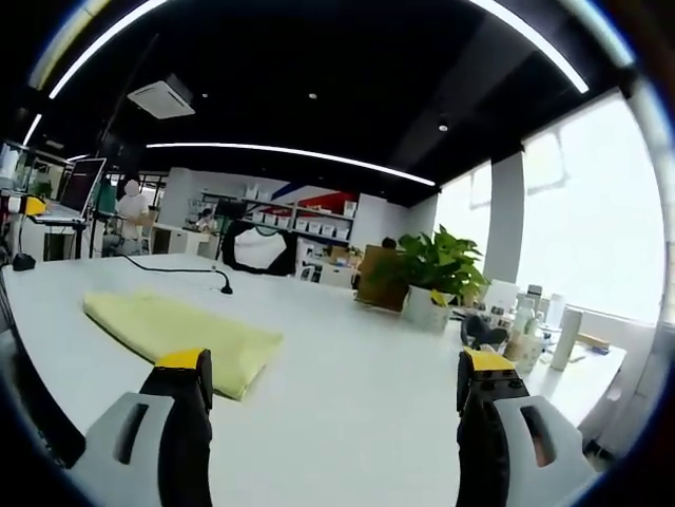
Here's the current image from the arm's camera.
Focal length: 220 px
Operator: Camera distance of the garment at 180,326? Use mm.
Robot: ~314 mm
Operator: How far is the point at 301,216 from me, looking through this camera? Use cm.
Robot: ~533.1 cm
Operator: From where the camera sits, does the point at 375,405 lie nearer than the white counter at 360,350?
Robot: Yes
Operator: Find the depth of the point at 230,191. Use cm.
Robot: ~537.4 cm
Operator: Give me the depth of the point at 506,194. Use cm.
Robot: ~205.9 cm
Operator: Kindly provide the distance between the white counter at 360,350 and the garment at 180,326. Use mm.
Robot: ~361 mm
